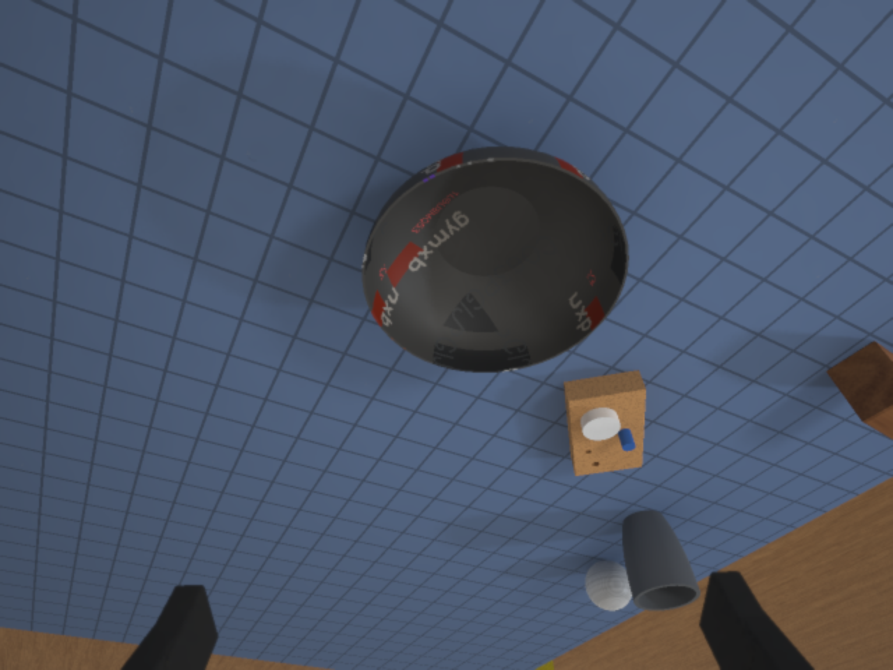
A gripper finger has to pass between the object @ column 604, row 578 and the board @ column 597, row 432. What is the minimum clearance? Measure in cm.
16.3 centimeters
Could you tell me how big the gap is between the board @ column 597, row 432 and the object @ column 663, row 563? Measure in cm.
8.9 centimeters
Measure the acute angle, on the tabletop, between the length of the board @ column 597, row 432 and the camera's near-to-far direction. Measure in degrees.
10°
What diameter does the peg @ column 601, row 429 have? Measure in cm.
2.4 centimeters
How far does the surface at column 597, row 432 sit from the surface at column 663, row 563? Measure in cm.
15.4 centimeters
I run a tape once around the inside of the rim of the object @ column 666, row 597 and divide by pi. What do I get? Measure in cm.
4.4 centimeters
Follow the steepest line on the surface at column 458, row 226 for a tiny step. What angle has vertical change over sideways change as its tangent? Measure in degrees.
0°
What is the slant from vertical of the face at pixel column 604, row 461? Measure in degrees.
89°
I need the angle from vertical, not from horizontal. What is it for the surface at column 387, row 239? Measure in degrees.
42°
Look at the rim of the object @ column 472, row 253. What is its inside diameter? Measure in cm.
11.5 centimeters
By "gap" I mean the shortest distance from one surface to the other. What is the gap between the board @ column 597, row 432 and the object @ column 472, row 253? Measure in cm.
7.0 centimeters
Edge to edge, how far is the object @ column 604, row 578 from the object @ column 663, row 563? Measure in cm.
3.6 centimeters
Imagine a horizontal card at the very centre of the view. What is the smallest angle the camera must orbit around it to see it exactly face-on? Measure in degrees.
43°
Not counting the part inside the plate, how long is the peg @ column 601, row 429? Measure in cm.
0.8 centimeters
